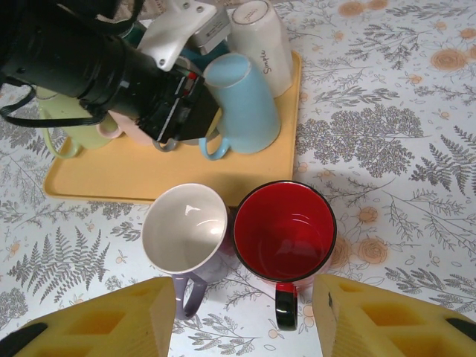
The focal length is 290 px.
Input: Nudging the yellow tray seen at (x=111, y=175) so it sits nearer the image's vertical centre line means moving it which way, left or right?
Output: Right
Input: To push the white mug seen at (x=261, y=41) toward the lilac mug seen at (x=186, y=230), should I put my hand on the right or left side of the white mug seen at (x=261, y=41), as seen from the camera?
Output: Right
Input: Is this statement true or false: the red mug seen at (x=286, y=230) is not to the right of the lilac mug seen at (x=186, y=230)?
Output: False
